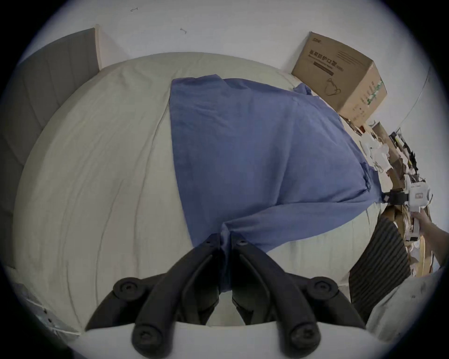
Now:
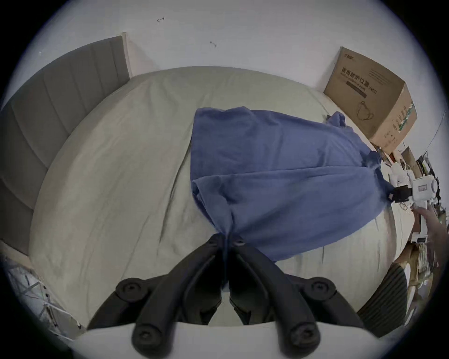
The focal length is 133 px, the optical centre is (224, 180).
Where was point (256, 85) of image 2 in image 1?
[226, 65]
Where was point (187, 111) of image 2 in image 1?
[161, 84]
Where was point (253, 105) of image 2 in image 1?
[224, 78]
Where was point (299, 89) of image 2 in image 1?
[267, 69]
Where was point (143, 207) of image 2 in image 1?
[121, 164]
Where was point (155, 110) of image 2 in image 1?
[130, 87]
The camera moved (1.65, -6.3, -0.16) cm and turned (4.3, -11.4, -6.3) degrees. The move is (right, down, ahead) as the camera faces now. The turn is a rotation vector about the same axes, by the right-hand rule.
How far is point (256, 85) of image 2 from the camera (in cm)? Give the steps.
Same point in image 1: (226, 65)
Lens distortion: too large to triangulate
Depth by eye ≈ 46.9 cm
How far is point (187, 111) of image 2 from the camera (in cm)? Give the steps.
Same point in image 1: (161, 84)
Lens distortion: too large to triangulate
Depth by eye ≈ 30.2 cm
